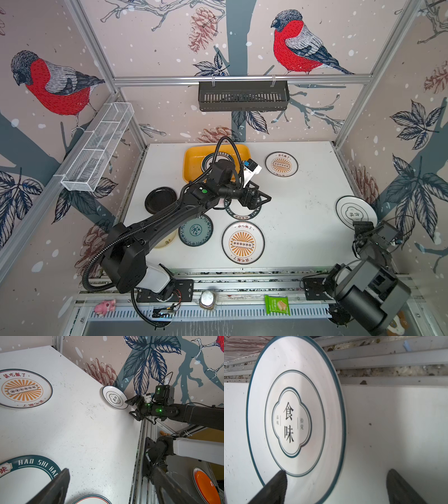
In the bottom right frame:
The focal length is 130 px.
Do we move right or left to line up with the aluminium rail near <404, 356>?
Right
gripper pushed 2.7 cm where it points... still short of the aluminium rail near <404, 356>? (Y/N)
Y
